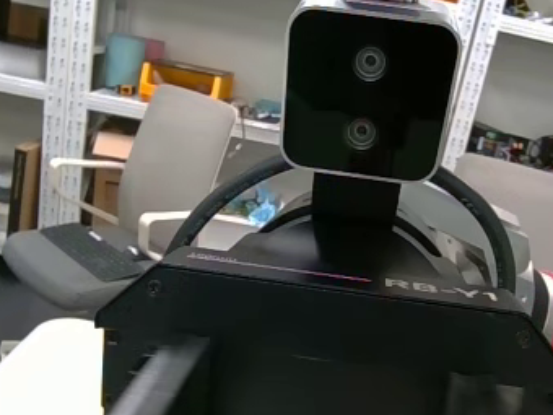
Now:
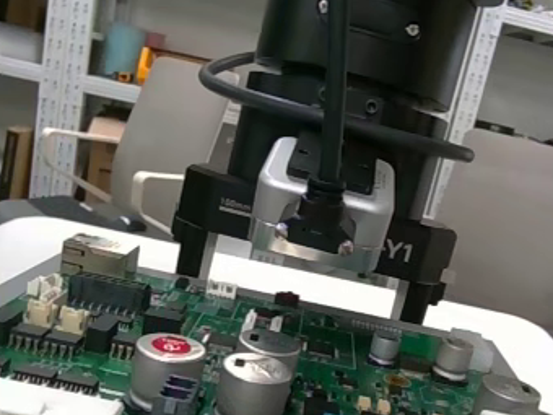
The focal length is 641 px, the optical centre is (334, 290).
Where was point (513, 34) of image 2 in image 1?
[511, 34]
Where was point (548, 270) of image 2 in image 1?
hidden
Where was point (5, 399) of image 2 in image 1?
out of view
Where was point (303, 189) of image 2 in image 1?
out of view
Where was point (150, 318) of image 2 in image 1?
out of view
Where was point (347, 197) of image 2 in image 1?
out of view
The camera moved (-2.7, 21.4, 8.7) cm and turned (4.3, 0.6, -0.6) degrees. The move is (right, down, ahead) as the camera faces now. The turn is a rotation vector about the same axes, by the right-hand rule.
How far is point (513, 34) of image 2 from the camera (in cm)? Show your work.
Match in image 1: (511, 34)
Lens distortion: small
Corrected for the turn = (511, 34) rotated by (-4.3, -0.6, 0.6) degrees = (502, 91)
Disparity in y = 91 − 34 = 57 px
Pixels from centre = 91 − 290 = -199 px
Depth = (focal length × move down − pixels from centre × move ahead) / disparity = (641 × 21.4 − (-199) × 8.7) / 57 = (13717.4 − (-1731.3)) / 57 = 15448.7 / 57 = 271.0 cm
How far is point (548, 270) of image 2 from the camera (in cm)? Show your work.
Match in image 1: hidden, so can't triangulate
Estimated depth ≈ 179.9 cm
